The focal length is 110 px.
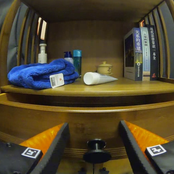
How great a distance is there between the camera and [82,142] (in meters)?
0.158

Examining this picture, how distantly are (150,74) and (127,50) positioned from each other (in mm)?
192

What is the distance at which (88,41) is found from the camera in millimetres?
580

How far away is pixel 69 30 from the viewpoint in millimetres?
571

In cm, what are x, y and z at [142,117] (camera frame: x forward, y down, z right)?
(15.1, 5.6, 8.5)

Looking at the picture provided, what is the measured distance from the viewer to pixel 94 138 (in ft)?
0.513

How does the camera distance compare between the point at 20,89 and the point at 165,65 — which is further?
the point at 165,65

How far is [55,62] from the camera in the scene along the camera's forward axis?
31.9 cm

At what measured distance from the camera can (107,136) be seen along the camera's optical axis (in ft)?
0.510

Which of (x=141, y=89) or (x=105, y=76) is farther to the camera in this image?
(x=105, y=76)

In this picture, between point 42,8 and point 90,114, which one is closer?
point 90,114

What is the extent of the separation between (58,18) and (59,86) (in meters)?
0.490

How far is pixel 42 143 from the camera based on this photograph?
0.317 ft

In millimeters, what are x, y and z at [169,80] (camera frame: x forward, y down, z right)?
(334, -23, 305)

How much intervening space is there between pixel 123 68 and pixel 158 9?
41.8 centimetres

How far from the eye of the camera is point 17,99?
0.292m

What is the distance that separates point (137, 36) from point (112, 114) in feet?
1.320

